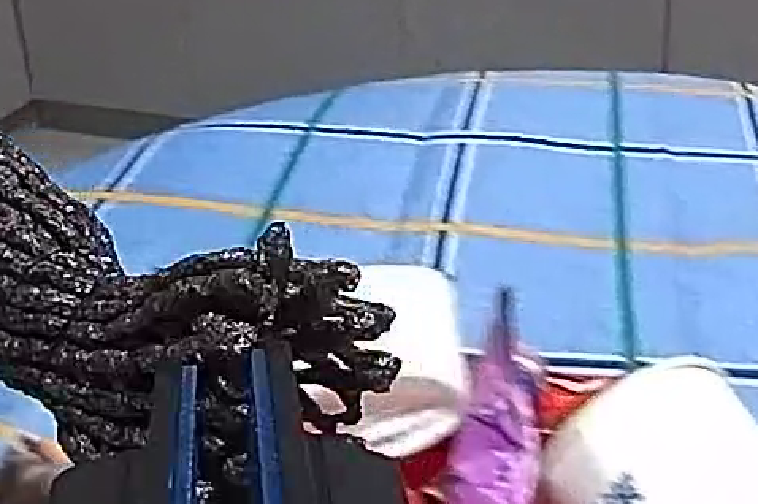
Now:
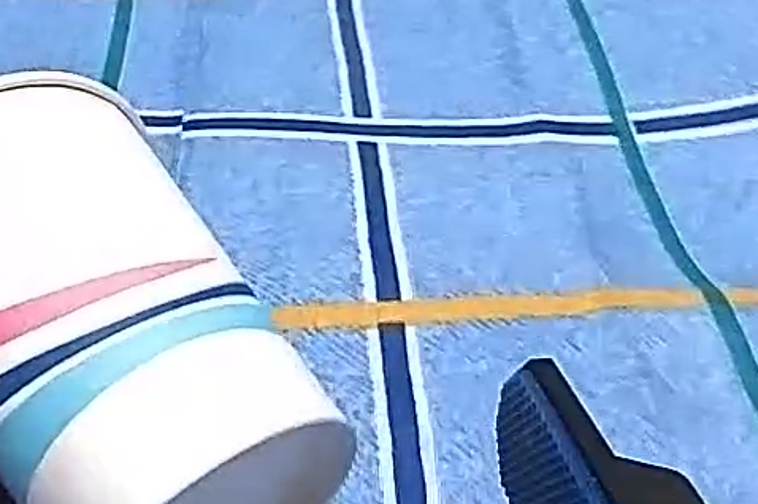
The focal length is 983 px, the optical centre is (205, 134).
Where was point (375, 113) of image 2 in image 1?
out of view
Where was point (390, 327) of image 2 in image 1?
out of view
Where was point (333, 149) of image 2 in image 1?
out of view
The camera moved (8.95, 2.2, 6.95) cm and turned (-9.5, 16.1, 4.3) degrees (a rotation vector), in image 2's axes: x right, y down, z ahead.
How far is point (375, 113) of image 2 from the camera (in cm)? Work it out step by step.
Same point in image 1: out of view, so can't triangulate
Estimated depth: about 28.3 cm
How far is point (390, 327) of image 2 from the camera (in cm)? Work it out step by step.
Same point in image 1: out of view, so can't triangulate
Estimated depth: about 21.3 cm
